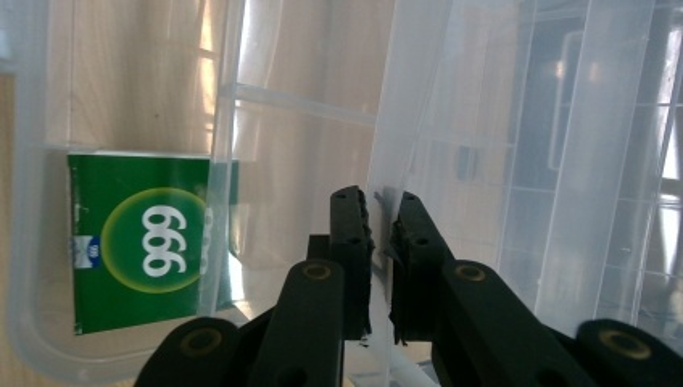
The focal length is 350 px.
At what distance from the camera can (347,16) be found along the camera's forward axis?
0.984 feet

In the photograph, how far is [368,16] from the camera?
0.311 m

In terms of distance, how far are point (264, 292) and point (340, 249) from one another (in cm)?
21.9

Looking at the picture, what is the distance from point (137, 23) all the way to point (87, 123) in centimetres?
7.0

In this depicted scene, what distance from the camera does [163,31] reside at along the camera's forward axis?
0.227 m

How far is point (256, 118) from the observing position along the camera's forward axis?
26.9 centimetres

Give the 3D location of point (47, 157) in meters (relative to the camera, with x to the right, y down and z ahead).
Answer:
(-0.173, -0.022, 0.205)

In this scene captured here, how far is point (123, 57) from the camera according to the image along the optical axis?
0.714ft

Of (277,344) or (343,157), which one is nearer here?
(277,344)

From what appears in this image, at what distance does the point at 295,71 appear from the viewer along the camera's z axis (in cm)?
28.1

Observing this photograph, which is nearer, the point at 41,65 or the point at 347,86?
the point at 41,65

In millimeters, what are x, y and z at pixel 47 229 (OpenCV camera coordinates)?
(-177, 21, 209)

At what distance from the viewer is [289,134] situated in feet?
0.934

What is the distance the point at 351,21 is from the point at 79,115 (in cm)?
21.8

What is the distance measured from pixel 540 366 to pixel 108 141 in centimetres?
25.2

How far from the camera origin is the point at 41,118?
0.201m

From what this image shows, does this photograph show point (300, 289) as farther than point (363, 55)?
No

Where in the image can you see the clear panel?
[387,218]
